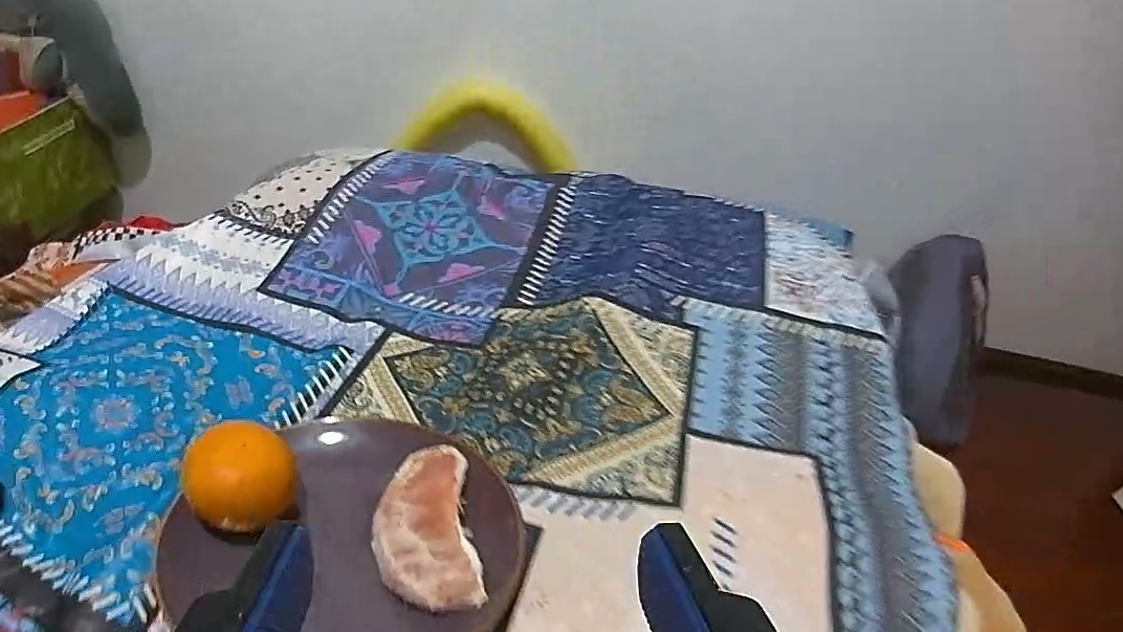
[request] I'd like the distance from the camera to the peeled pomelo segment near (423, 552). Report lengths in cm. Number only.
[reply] 30.2
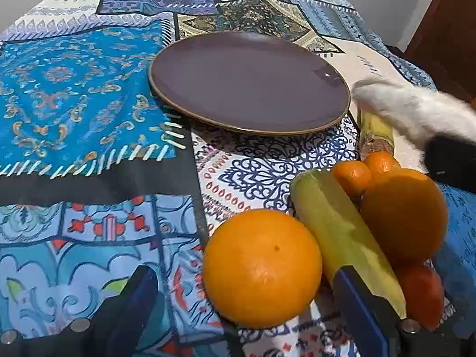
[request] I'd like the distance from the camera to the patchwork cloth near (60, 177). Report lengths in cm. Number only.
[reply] 16.5
